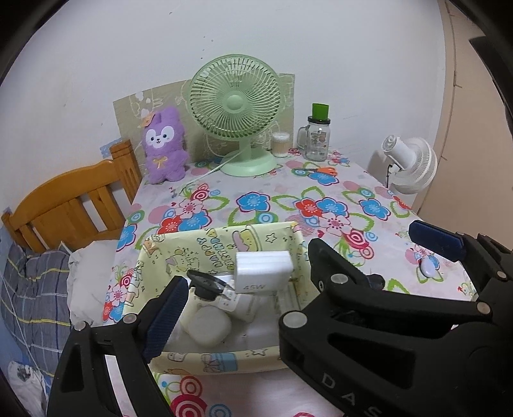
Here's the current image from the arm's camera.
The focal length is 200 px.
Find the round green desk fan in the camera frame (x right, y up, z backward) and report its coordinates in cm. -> (-4.7, 26.4, -34.7)
